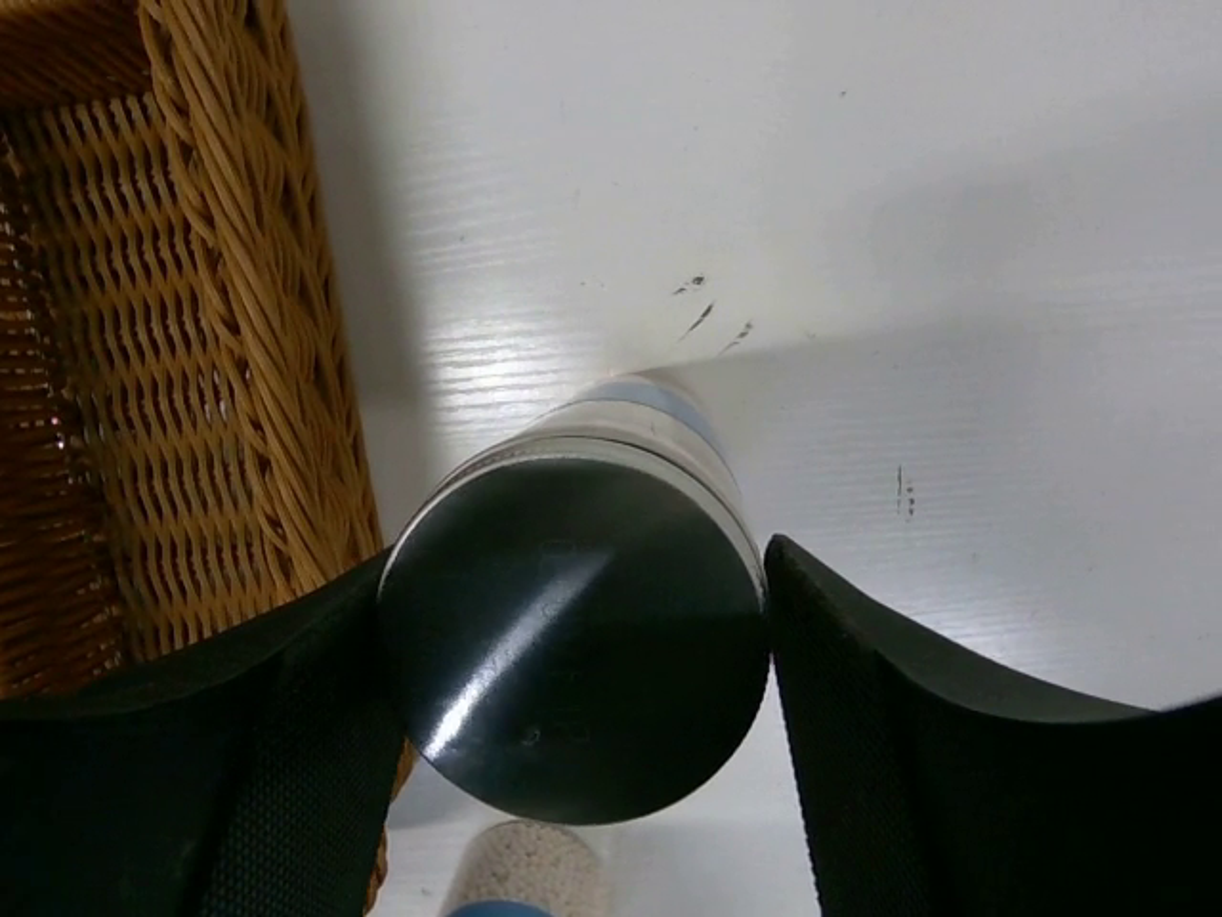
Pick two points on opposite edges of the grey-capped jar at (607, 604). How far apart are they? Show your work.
Real span ≈ 5.5 cm
Endpoints: (395, 676), (759, 553)
Span in pixels = √((759 − 395)² + (676 − 553)²) = 384 px
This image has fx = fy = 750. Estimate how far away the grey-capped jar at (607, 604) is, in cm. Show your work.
Distance = focal length × real span ÷ span in pixels = 750 × 5.5 ÷ 384 = 10.7 cm
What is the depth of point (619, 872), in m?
0.276
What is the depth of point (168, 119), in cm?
18.1
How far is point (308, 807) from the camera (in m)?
0.090
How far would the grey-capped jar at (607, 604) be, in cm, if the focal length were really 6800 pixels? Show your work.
Distance = focal length × real span ÷ span in pixels = 6800 × 5.5 ÷ 384 = 97.4 cm
